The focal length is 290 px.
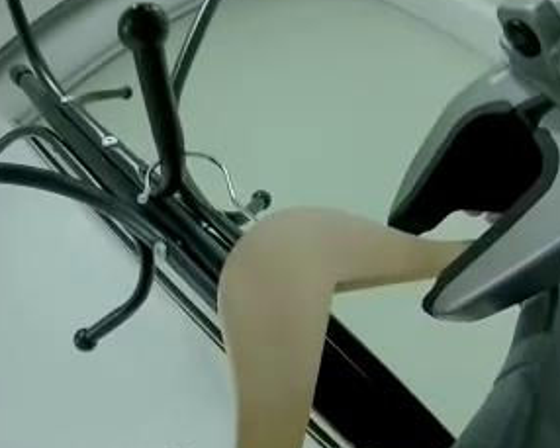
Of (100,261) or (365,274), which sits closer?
(365,274)

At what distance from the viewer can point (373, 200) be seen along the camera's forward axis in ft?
2.606

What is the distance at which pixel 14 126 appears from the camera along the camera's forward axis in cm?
90.8

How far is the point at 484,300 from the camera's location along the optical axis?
4.45 inches

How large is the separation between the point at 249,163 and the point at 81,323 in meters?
0.592

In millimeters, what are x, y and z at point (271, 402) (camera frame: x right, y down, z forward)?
(-3, 67, 97)

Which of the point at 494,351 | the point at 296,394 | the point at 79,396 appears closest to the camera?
the point at 296,394

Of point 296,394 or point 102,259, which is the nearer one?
point 296,394

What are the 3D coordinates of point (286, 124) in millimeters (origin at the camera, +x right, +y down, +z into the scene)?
(22, -302, 913)

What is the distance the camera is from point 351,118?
93.3 cm

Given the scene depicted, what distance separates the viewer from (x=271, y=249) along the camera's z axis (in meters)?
0.132

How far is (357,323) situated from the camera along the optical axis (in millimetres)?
635

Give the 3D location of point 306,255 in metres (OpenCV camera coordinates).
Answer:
(0.012, 0.014, 0.135)

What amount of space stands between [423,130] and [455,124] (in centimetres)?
88.6

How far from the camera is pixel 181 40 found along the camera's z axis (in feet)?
3.770

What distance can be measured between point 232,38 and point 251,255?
1.277 meters

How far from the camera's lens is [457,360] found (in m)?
0.598

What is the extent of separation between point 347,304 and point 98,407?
59.1 cm

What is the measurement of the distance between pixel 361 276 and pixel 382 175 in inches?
29.87

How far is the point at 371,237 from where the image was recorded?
0.151 meters

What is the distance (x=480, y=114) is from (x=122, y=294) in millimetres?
664

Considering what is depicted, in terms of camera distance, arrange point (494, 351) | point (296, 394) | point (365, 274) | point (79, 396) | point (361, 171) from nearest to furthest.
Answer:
1. point (296, 394)
2. point (365, 274)
3. point (79, 396)
4. point (494, 351)
5. point (361, 171)

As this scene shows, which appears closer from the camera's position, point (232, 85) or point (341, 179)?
point (341, 179)
